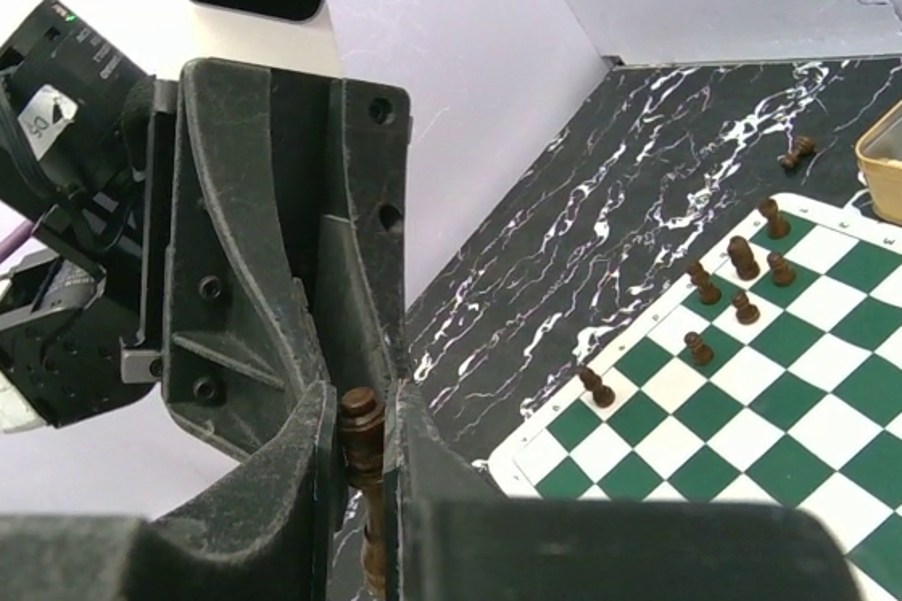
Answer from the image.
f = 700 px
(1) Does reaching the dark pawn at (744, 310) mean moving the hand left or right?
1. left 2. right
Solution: 2
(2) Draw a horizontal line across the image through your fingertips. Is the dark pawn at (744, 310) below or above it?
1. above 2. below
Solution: 1
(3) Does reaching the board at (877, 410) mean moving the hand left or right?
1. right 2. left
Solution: 1
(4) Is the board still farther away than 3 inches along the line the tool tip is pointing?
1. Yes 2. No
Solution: 1
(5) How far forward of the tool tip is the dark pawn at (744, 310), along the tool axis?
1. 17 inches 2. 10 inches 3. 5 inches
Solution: 2
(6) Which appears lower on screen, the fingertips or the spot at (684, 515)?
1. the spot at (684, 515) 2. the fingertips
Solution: 1
